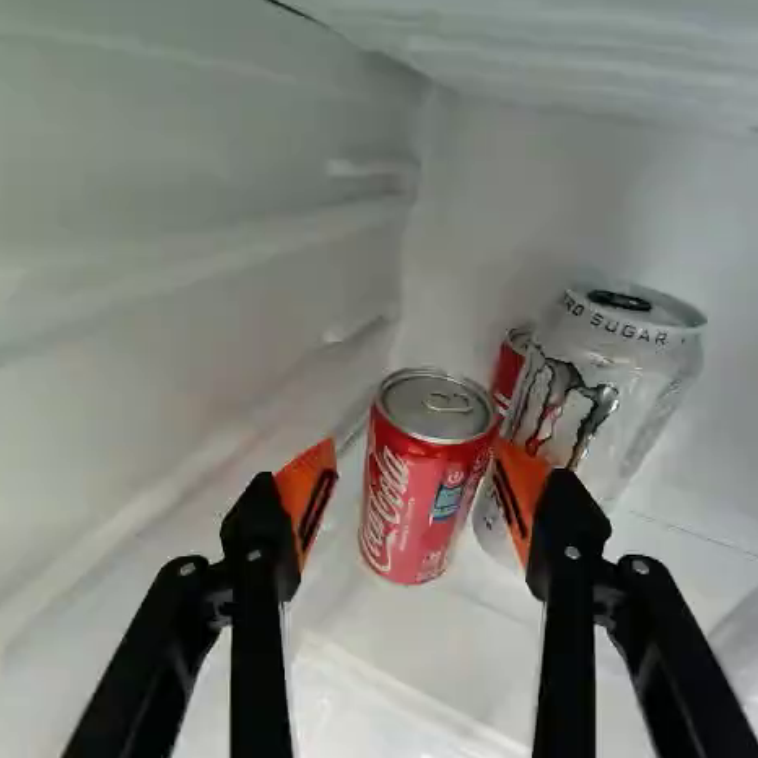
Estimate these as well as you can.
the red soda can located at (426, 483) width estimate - 4.9 centimeters
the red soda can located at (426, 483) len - 10.3 centimeters
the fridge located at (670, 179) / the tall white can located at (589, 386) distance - 12.9 centimeters
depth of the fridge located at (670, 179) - 19.1 centimeters
